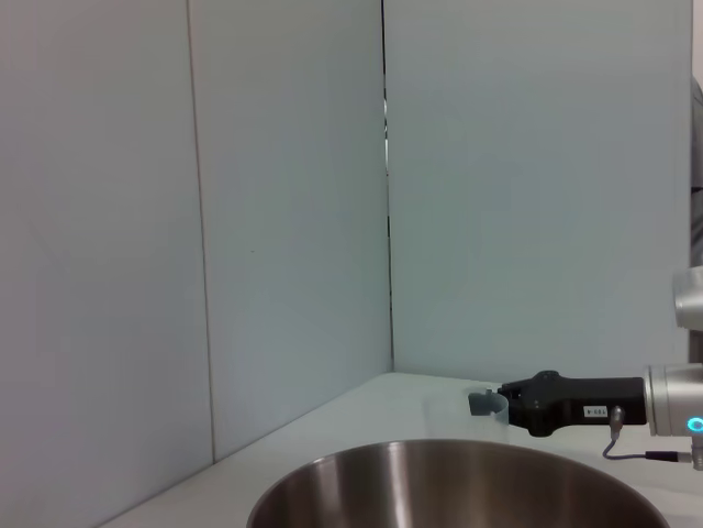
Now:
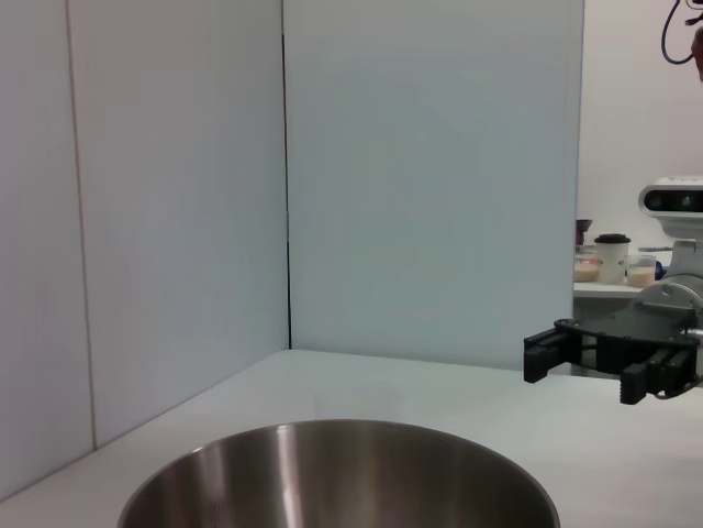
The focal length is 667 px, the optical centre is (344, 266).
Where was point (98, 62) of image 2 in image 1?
[219, 104]
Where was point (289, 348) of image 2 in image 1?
[391, 369]
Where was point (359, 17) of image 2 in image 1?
[459, 45]
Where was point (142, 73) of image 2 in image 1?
[257, 111]
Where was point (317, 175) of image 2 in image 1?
[418, 200]
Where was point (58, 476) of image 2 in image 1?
[184, 485]
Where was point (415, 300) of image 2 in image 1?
[519, 323]
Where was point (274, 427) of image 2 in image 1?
[385, 444]
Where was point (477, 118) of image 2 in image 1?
[581, 138]
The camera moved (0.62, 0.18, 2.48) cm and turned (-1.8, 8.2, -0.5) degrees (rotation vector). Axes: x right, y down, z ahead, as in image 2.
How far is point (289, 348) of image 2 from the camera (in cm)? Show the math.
Same point in image 1: (391, 369)
Lens distortion: small
Without the rotation = (391, 369) rotated by (1.8, -8.2, 0.5) degrees = (295, 348)
Parallax in x = 295 - 289 = 6 px, too small to triangulate
Depth by eye: about 99.4 cm
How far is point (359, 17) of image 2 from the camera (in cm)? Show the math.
Same point in image 1: (459, 45)
Lens distortion: small
Without the rotation = (459, 45) rotated by (1.8, -8.2, 0.5) degrees = (365, 25)
Parallax in y = 25 - 17 = 8 px, too small to triangulate
Depth by eye: about 88.3 cm
